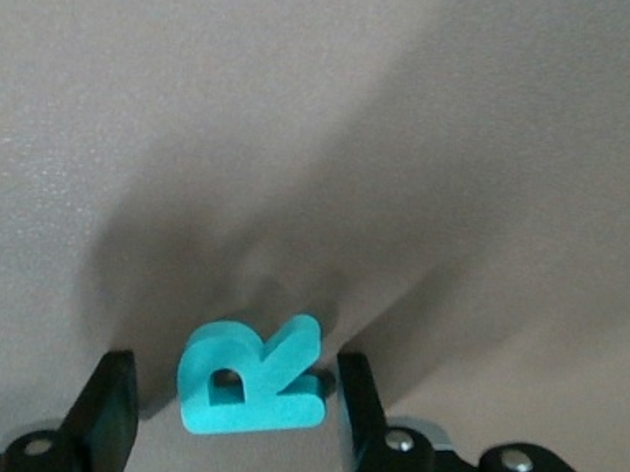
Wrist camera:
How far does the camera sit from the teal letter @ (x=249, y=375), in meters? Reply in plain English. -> The distance between the lens and the teal letter @ (x=249, y=375) is 0.149 m.
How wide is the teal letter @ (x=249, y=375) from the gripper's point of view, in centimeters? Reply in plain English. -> To fit around the teal letter @ (x=249, y=375), the fingers should spread 3.1 cm.
